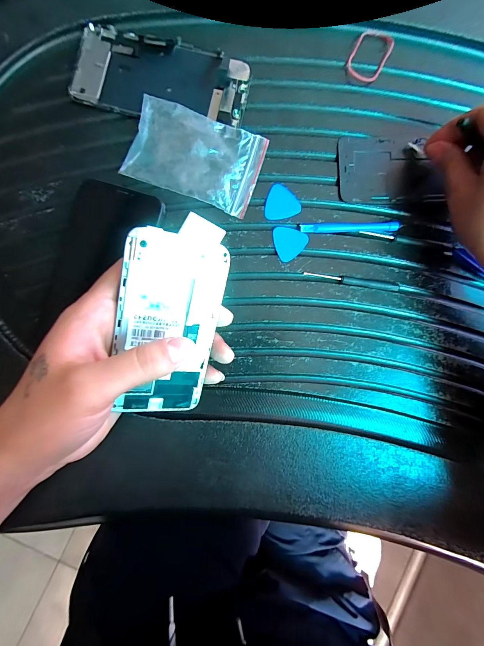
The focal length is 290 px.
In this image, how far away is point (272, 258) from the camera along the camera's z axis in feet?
0.82

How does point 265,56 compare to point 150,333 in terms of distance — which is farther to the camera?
point 265,56

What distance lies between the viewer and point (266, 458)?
23.7 centimetres

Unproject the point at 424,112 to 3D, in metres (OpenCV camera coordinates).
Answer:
(0.164, -0.188, 0.261)

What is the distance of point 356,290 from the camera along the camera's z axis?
250 millimetres

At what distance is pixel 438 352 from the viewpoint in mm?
251

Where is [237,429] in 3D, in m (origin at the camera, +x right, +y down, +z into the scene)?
(-0.004, 0.087, 0.238)

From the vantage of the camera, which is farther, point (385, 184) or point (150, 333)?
point (385, 184)

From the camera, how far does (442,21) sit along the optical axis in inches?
10.29

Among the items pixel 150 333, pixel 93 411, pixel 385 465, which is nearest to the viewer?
pixel 93 411

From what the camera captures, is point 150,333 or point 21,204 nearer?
point 150,333

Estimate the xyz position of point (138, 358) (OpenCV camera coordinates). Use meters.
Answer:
(-0.053, 0.018, 0.149)

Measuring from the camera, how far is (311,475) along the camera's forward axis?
23.7 cm

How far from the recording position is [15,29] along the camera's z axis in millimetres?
252

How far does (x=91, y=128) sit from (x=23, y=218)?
0.315 feet

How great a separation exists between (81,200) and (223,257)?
0.15 m

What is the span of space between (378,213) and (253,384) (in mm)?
183

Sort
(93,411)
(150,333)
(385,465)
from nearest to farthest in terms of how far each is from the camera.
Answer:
(93,411) → (150,333) → (385,465)

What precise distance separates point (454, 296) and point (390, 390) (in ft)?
0.33

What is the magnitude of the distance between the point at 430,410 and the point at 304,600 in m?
0.24

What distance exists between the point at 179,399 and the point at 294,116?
258 millimetres

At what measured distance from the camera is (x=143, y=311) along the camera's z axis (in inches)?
6.96

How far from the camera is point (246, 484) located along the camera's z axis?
0.775 feet
